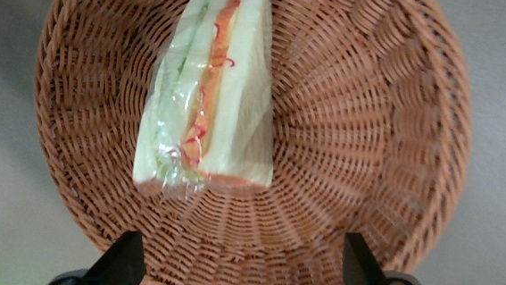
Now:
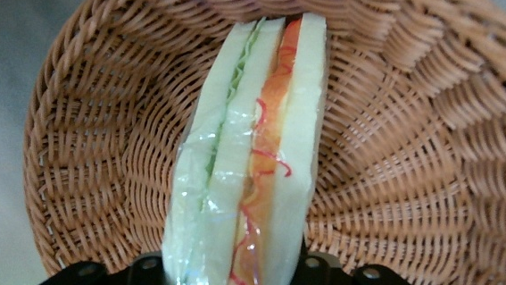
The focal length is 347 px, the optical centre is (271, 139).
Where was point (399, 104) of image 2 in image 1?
[325, 21]
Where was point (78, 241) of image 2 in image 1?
[87, 173]
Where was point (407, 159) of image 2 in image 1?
[337, 62]
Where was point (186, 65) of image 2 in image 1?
[160, 15]
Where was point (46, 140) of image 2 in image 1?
[53, 85]
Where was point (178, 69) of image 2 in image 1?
[153, 19]
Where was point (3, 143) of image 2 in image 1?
[8, 110]
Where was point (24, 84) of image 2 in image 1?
[23, 55]
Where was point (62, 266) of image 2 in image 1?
[76, 194]
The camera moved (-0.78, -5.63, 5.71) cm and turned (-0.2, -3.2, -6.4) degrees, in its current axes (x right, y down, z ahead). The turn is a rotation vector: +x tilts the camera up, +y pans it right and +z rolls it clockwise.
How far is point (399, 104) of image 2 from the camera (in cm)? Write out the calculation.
Match in image 1: (325, 21)
Lens distortion: small
With the camera's turn undone = (325, 21) rotated by (0.2, 3.2, 6.4) degrees = (358, 26)
Shift in y = 26 − 104 = -78 px
Pixels from centre = 26 − 139 = -113 px
Depth = (focal length × move down − pixels from centre × move ahead) ÷ shift = (347 × (-5.63) − (-113) × 5.71) ÷ (-78) = (-1953.61 − (-645.23)) ÷ (-78) = -1308.38 ÷ (-78) = 16.8 cm
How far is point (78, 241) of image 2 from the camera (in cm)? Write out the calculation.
Match in image 1: (87, 173)
Lens distortion: small
With the camera's turn undone = (87, 173) rotated by (0.2, 3.2, 6.4) degrees = (109, 152)
Shift in y = 152 − 241 = -89 px
Pixels from centre = 152 − 139 = 13 px
Depth = (focal length × move down − pixels from centre × move ahead) ÷ shift = (347 × (-5.63) − 13 × 5.71) ÷ (-89) = (-1953.61 − 74.23) ÷ (-89) = -2027.84 ÷ (-89) = 22.8 cm
